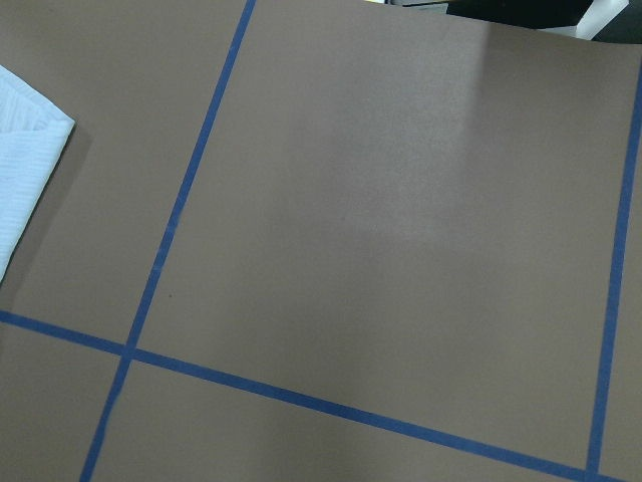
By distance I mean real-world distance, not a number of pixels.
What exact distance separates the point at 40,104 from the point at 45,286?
192 mm

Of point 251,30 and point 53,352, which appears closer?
point 53,352

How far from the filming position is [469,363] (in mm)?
395

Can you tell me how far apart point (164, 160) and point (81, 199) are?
0.088 metres

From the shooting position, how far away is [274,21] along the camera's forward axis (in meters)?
0.486

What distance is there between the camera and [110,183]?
455mm

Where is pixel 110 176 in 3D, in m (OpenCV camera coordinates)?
(-0.208, -0.062, 0.457)

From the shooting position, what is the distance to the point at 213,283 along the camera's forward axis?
1.393 feet

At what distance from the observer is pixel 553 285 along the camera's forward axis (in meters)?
0.407

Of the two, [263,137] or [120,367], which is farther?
[263,137]

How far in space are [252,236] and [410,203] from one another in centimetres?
15.1

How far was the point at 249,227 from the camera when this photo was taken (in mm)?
435

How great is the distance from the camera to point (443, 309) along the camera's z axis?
0.407m

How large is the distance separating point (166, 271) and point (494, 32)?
399 millimetres

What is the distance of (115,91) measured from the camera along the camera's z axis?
479mm

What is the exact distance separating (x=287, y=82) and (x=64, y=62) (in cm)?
24.1

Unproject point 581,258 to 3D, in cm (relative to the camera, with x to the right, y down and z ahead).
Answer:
(23.0, 1.7, 41.1)

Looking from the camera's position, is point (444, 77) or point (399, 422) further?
point (444, 77)

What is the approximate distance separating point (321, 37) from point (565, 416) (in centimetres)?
41.8

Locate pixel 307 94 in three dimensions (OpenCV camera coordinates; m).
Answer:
(-0.015, -0.145, 0.464)

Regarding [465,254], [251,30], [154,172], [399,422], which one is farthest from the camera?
[251,30]

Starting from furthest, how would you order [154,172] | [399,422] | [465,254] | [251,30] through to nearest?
[251,30] > [154,172] > [465,254] > [399,422]

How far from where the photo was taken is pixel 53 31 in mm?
501
